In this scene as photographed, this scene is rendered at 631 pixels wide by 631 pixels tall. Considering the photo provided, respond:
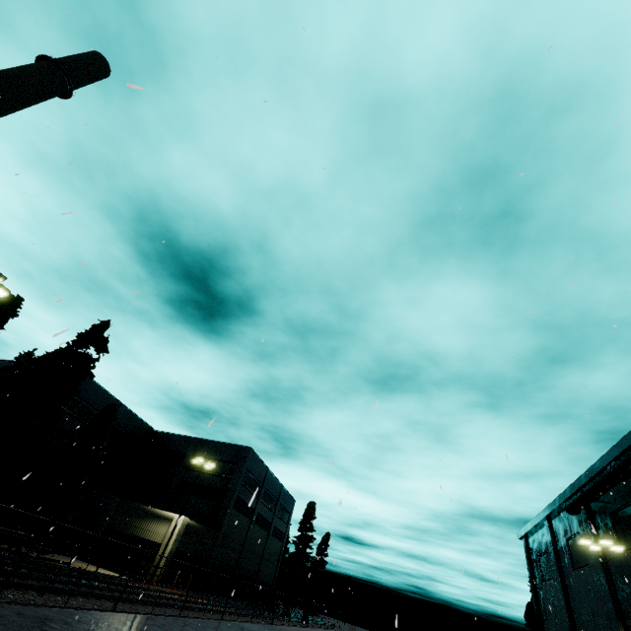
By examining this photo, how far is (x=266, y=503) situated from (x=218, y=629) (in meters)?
35.3

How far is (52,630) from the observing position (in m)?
8.07

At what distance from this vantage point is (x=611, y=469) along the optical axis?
74.3 feet

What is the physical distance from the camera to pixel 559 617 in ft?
109

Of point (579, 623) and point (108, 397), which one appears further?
point (108, 397)

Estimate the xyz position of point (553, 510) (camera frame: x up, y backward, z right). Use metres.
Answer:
(-20.64, -33.44, 25.23)

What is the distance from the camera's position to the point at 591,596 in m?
27.8

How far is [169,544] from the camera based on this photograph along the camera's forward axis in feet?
94.7

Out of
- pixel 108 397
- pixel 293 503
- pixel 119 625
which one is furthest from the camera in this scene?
pixel 293 503

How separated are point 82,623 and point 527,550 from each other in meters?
52.7

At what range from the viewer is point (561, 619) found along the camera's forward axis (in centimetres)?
3294

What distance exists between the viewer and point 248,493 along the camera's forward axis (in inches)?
1683

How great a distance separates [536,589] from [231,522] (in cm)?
3890

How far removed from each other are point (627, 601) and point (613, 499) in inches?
265

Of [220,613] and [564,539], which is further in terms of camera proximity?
[564,539]

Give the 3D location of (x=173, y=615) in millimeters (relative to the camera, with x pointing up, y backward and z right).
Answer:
(-15128, -15898, -7179)

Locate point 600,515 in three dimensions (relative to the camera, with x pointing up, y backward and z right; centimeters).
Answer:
(-1690, -2670, 2416)

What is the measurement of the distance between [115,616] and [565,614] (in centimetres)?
4174

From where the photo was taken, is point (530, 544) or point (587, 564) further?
point (530, 544)

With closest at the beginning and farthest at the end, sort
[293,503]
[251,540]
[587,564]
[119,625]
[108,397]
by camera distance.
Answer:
[119,625], [587,564], [108,397], [251,540], [293,503]

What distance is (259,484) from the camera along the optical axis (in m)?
45.9

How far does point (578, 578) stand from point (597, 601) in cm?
344

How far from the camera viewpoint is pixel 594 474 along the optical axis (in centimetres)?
2608
